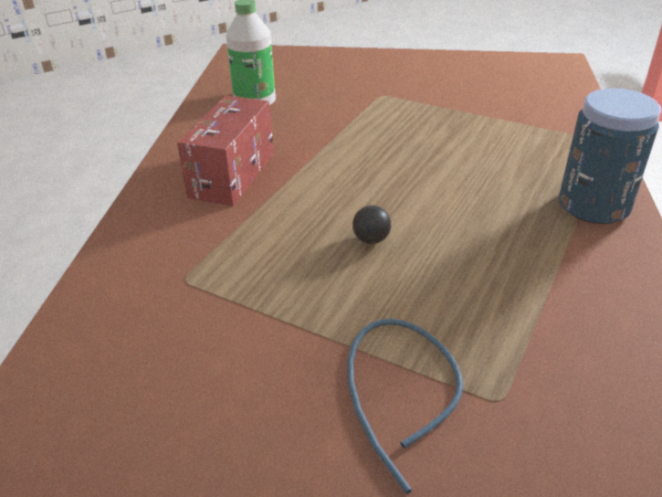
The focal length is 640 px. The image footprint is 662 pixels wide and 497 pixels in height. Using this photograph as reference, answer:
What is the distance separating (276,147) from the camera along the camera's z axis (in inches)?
34.94

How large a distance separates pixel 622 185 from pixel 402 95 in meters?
0.410

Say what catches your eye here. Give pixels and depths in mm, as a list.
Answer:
- box (226, 150): 731 mm
- ball (372, 224): 684 mm
- bottle (250, 54): 929 mm

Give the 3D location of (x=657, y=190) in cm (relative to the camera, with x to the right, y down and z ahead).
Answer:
(94.6, -16.8, 186.9)

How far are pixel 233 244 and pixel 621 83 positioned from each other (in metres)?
2.191

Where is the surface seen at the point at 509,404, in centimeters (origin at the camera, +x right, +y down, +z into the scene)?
(15.0, 13.0, 54.2)

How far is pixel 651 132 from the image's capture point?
0.665 m

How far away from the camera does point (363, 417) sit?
52.5cm

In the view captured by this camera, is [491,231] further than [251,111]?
No

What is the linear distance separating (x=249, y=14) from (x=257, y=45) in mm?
44

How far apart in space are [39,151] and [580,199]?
1.889 meters

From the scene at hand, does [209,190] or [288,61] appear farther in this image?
[288,61]

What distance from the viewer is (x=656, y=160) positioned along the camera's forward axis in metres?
1.999

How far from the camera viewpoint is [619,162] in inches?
26.66

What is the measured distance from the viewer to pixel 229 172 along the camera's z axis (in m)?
0.748

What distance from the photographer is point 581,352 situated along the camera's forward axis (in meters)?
0.585

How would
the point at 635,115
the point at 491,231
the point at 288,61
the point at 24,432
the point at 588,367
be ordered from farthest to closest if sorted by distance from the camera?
the point at 288,61 > the point at 491,231 > the point at 635,115 > the point at 588,367 > the point at 24,432

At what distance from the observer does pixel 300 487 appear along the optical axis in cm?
48.5
